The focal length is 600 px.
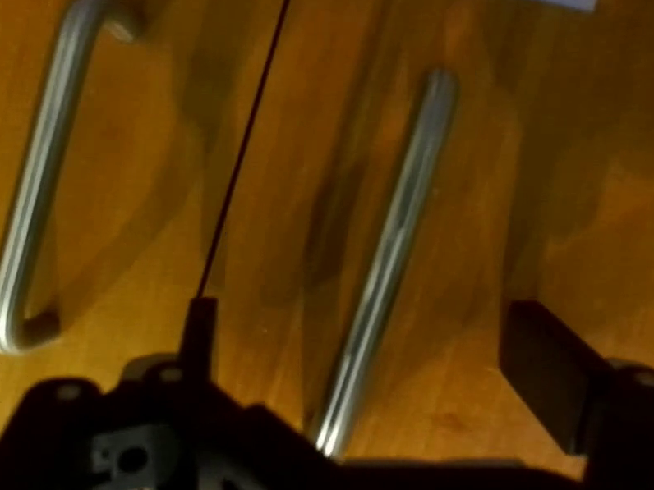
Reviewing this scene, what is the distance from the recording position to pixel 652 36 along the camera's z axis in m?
0.168

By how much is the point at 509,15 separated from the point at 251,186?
0.269ft

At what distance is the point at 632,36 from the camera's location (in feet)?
0.553

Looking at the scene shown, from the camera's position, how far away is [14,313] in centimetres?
14.3

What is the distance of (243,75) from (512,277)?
9.2cm

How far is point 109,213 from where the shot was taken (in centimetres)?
17.2

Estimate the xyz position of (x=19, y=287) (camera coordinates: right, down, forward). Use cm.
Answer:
(-7.7, 1.1, 14.2)

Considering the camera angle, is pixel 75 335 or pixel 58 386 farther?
pixel 75 335

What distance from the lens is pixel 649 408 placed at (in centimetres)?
11.6

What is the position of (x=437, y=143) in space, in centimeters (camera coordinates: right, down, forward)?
(2.4, -2.2, 13.7)

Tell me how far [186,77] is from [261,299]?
68mm

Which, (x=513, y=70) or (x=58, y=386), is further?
(x=513, y=70)

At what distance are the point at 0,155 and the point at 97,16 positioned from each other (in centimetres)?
5.8

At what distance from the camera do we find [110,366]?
171mm

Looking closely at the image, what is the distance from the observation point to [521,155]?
16.9 cm

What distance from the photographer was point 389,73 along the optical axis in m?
0.170

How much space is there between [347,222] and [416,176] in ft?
0.123

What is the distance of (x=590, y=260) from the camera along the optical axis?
16.8 cm

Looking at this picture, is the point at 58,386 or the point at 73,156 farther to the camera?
the point at 73,156

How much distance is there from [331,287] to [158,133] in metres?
0.067

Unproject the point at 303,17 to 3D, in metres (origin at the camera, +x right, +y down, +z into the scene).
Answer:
(-0.007, -0.063, 0.170)
